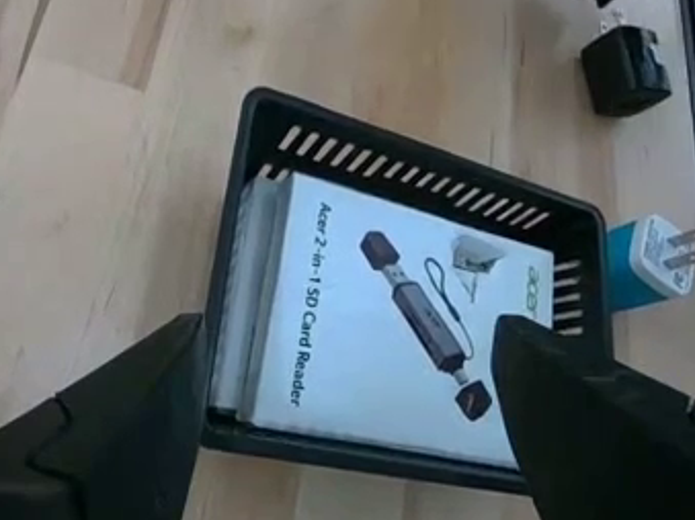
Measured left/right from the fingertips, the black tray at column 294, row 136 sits 1 cm left.
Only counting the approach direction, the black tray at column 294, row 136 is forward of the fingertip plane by 14 cm.
